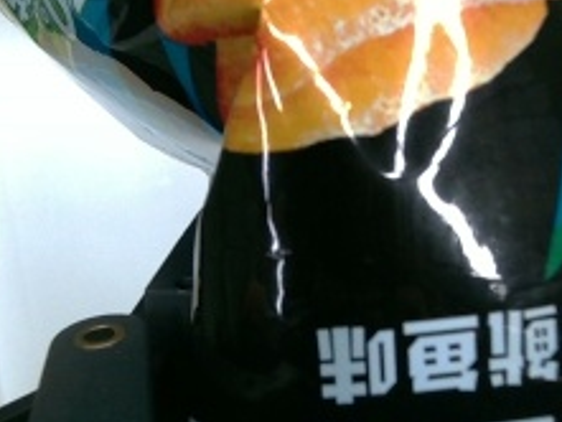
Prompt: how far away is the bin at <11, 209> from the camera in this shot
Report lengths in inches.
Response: About 11.3 inches.

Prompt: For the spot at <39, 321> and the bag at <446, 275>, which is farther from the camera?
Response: Probably the spot at <39, 321>.

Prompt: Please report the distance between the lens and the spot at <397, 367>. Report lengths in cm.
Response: Roughly 5.9 centimetres from the viewpoint.

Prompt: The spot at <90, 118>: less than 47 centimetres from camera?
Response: Yes

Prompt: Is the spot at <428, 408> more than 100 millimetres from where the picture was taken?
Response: No

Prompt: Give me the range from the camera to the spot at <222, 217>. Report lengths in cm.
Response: Close to 6.1 centimetres.

